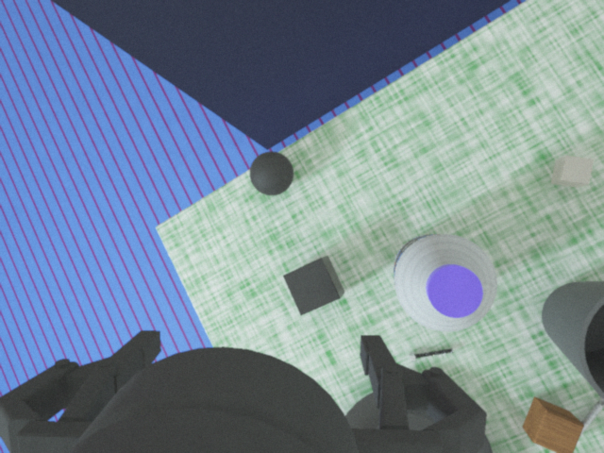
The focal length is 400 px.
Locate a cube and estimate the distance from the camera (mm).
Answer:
[552, 427], 320 mm

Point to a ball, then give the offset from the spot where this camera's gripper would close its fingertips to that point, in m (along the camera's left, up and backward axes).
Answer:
(271, 173), offset (0.010, 0.099, -0.193)

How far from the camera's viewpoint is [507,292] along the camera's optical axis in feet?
1.17

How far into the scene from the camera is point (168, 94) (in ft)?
4.88

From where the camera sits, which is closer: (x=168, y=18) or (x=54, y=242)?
(x=168, y=18)

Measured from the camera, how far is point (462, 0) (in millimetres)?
1075

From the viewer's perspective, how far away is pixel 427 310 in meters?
0.26

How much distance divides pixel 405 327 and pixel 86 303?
4.969ft

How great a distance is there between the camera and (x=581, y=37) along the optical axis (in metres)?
0.35

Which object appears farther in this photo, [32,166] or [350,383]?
[32,166]

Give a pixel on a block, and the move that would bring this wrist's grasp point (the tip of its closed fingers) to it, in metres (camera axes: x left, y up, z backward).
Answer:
(314, 285), offset (-0.029, -0.003, -0.184)

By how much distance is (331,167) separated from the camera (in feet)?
1.29

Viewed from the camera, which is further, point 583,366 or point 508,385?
point 508,385

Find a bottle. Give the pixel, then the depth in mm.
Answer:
[444,282], 230 mm

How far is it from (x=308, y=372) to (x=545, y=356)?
0.21 metres

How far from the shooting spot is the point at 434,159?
1.221 ft

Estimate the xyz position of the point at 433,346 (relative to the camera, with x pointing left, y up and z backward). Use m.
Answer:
(-0.122, -0.112, -0.369)

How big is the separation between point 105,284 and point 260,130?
0.87m

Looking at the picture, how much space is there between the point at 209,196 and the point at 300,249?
0.373 ft

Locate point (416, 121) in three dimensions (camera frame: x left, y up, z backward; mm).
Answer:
(-109, 100, -377)

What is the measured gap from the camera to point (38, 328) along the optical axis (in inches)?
62.72

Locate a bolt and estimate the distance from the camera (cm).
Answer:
(428,354), 36.5 cm
